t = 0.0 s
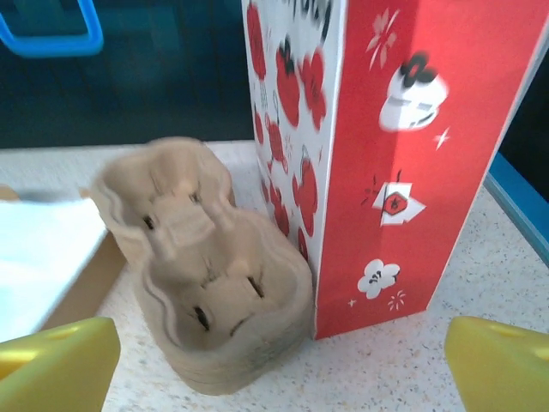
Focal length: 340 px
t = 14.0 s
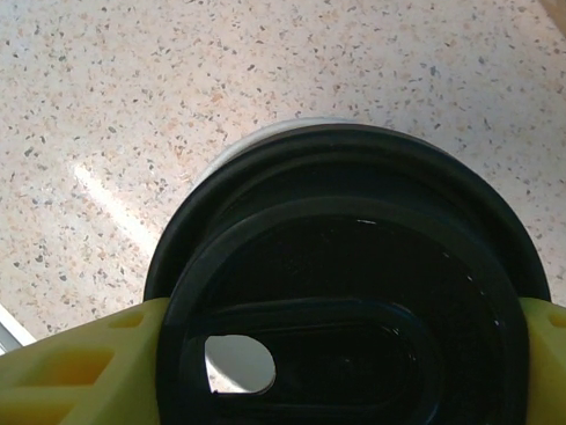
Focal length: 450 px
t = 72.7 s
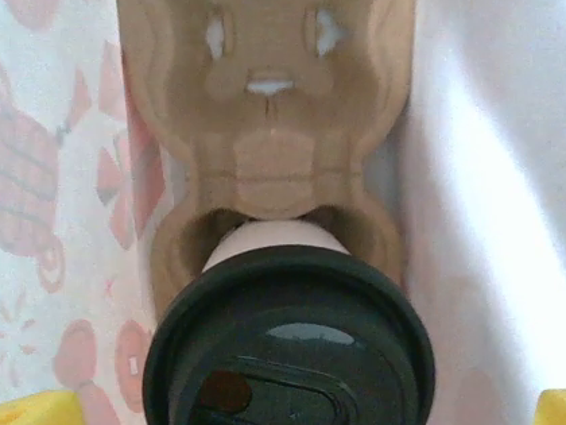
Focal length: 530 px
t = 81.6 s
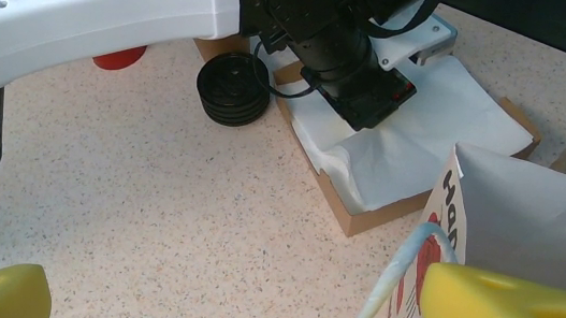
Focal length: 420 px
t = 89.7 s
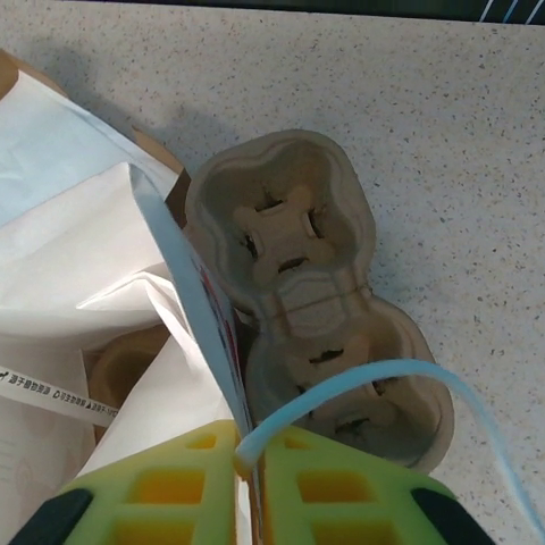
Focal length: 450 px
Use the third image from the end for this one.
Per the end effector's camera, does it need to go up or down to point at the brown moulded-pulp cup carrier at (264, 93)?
Going by the hand-eye camera, the hand must shift toward the brown moulded-pulp cup carrier at (264, 93) up.
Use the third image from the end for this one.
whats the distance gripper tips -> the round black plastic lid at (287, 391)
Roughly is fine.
Distance from the claw tips to the round black plastic lid at (287, 391) is estimated at 6 centimeters.
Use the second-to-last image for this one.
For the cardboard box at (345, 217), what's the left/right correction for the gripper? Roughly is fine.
The left/right displacement of the cardboard box at (345, 217) relative to the tool tip is 11 centimeters to the right.
